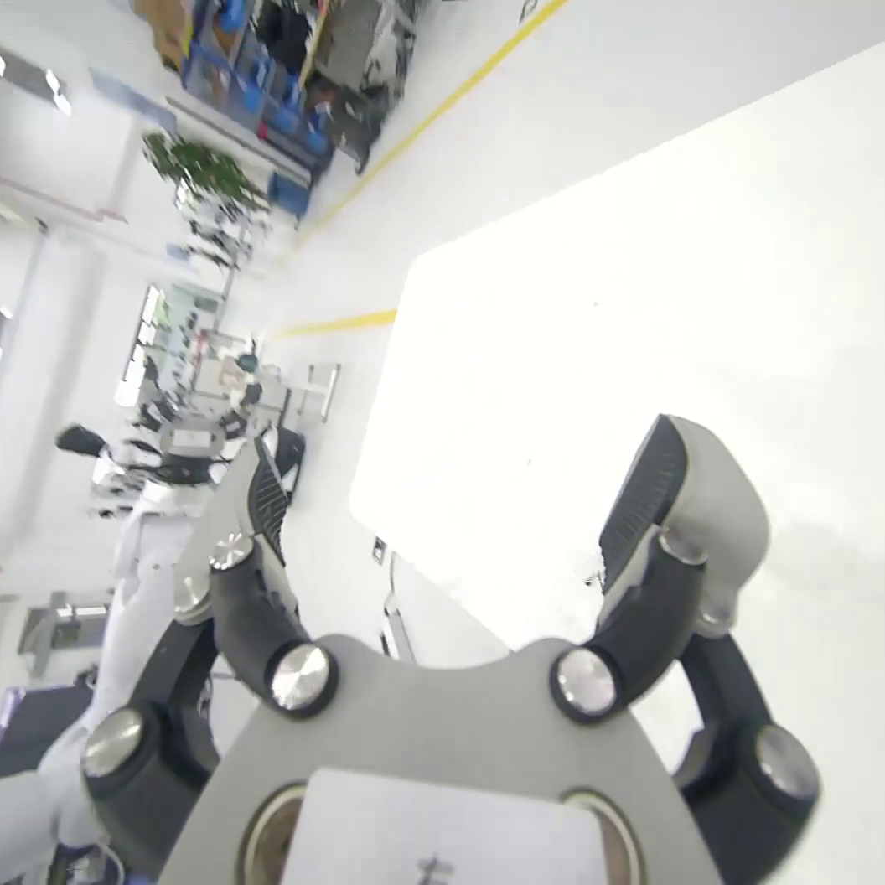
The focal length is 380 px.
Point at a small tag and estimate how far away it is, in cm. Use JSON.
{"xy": [364, 828], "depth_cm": 4.4}
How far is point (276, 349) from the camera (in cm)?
450.8
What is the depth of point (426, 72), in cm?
298.5
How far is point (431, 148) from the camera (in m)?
2.65
